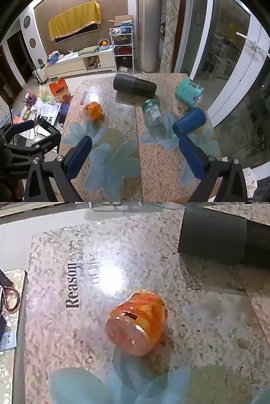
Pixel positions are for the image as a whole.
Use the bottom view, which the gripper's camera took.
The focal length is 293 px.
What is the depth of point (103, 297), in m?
0.409
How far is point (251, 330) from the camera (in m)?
0.397
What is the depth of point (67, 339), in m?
0.372
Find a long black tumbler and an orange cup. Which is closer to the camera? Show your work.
Long black tumbler: pixel (236, 241), depth ≈ 39.7 cm
Orange cup: pixel (138, 323), depth ≈ 31.6 cm
Comparison: 31.6 < 39.7
Closer to the camera: orange cup
